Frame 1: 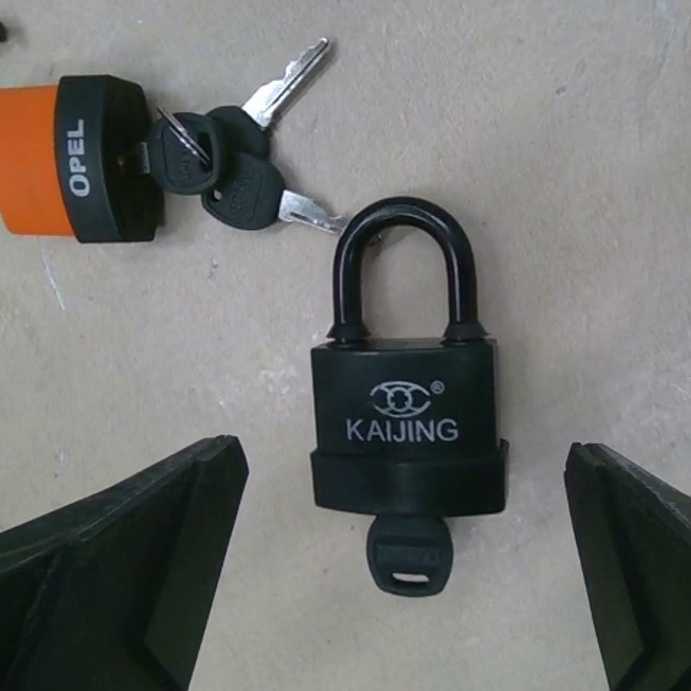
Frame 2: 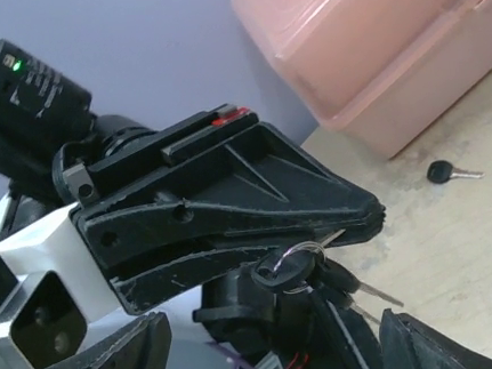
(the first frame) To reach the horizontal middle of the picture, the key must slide right.
